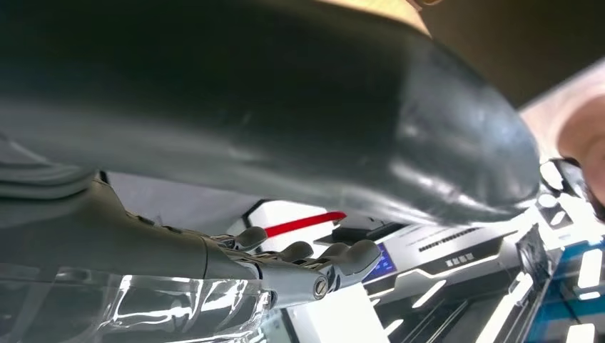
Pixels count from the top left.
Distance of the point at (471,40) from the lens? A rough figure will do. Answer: 27 cm.
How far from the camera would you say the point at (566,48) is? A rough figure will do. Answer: 21 cm.
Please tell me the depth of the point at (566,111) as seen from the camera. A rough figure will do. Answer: 69 cm.
